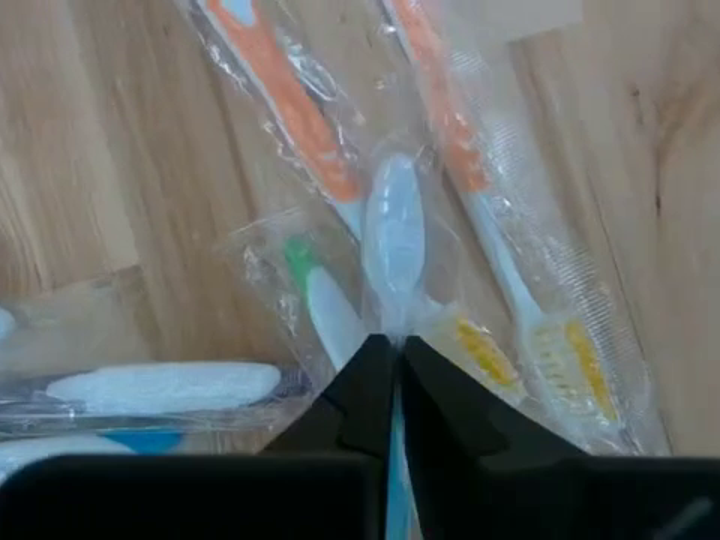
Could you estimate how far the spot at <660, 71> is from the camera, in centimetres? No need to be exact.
Approx. 13 centimetres.
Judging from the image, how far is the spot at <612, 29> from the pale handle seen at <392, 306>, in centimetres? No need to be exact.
Approx. 9 centimetres.
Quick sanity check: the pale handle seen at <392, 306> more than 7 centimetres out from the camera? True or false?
True.
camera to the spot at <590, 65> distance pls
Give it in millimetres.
Approx. 126 millimetres.
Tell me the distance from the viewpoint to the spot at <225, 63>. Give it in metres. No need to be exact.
Approx. 0.13 metres.
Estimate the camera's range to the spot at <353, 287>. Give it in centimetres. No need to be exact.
Approx. 13 centimetres.
